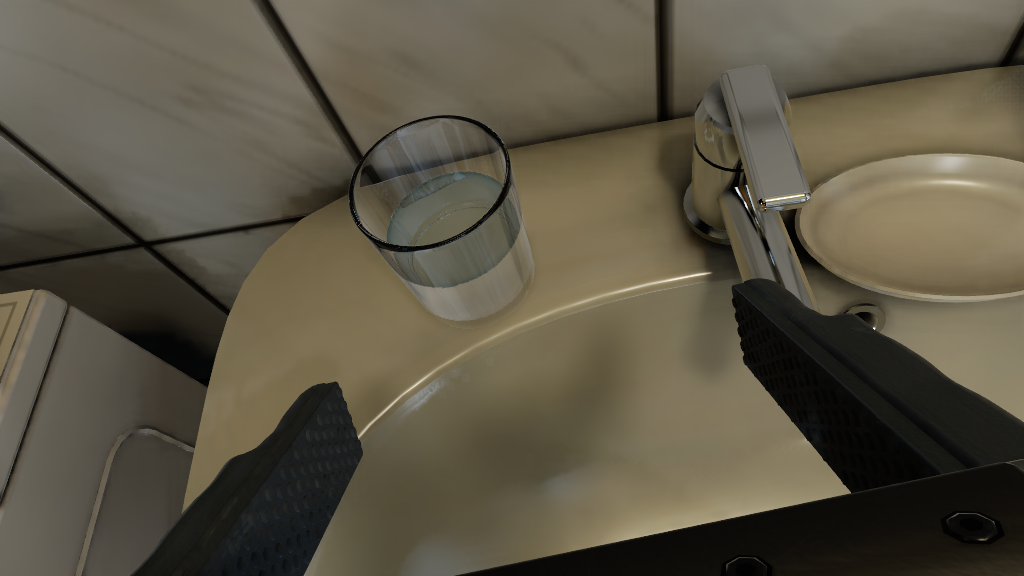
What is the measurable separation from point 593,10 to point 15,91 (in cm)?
33.2

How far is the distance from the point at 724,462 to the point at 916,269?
16.1 cm

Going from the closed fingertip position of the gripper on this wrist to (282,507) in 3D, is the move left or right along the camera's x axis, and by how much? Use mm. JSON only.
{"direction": "left", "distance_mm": 56}

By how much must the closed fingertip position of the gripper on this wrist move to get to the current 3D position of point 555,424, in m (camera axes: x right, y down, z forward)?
(0.019, 0.060, 0.222)

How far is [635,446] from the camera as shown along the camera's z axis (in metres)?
0.418

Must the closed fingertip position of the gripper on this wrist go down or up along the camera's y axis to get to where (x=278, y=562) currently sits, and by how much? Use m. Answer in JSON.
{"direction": "down", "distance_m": 0.032}

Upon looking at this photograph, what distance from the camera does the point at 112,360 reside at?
41.5 cm

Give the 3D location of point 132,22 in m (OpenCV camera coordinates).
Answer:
(-0.198, -0.138, 0.343)

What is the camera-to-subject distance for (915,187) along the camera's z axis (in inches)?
13.91

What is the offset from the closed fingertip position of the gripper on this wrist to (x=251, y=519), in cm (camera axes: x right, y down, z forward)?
(-5.8, 2.1, -5.7)

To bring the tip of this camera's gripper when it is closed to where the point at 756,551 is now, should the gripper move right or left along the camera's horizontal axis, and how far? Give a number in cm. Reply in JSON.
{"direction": "right", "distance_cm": 1.7}

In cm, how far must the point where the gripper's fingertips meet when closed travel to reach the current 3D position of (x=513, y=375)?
19.9

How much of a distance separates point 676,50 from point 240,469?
12.82 inches

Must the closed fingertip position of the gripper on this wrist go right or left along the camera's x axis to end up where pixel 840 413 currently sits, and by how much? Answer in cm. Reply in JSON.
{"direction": "right", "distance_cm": 4.9}

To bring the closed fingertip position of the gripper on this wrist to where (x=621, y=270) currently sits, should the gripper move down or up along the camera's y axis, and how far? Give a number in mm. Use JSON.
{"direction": "up", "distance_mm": 34}

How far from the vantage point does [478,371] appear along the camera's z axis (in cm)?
37.2

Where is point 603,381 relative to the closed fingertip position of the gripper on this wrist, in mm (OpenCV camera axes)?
(48, 33, 214)

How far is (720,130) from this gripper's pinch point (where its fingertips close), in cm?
17.6

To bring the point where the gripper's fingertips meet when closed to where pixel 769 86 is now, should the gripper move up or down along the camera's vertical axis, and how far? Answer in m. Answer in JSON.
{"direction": "up", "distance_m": 0.112}

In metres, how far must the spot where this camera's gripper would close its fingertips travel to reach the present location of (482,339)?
0.186
